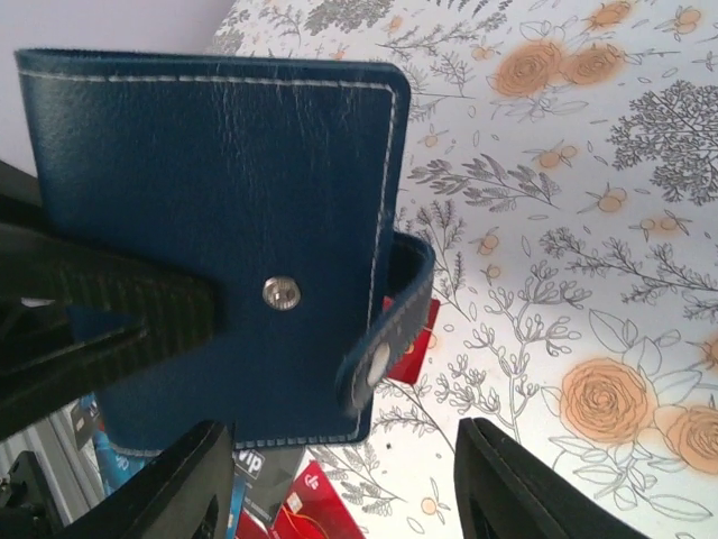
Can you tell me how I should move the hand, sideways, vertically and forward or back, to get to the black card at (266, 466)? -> left 5.5 centimeters / down 18.1 centimeters / forward 16.0 centimeters
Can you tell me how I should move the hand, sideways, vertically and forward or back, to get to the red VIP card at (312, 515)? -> left 2.2 centimeters / down 18.2 centimeters / forward 12.5 centimeters
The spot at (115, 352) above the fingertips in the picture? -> yes
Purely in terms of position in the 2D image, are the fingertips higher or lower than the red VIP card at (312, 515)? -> higher
